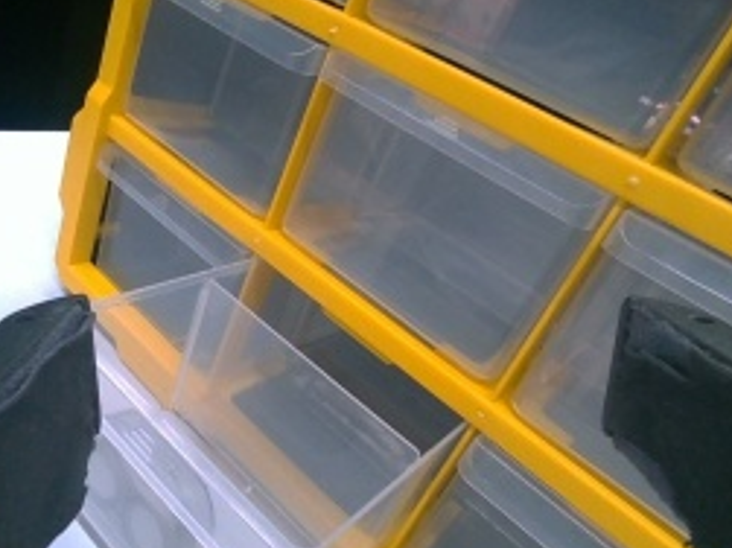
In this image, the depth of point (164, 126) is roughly 31.3 cm.
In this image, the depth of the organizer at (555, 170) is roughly 20.8 cm.
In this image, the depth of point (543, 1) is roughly 21.1 cm.
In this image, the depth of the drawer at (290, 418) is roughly 25.6 cm.
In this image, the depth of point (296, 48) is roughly 25.2 cm.
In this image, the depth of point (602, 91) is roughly 20.6 cm.
